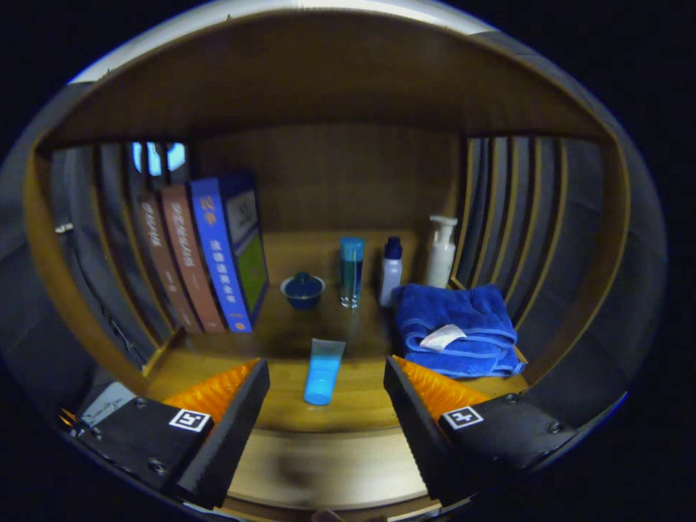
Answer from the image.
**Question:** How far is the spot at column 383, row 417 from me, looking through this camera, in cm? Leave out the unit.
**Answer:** 20.8

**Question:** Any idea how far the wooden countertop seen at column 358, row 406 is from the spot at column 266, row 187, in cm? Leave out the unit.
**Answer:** 42.2

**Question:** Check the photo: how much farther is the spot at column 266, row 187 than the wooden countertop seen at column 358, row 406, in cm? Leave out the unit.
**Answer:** 17.4

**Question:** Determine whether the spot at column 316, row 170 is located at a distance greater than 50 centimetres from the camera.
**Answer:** no

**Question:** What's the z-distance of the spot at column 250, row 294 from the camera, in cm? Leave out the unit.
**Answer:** 34.8

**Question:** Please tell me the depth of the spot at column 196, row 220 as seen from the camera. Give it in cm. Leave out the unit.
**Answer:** 24.9

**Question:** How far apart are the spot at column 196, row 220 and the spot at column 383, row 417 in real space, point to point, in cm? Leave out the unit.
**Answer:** 35.2

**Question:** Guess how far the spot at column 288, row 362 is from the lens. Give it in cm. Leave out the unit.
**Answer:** 28.9

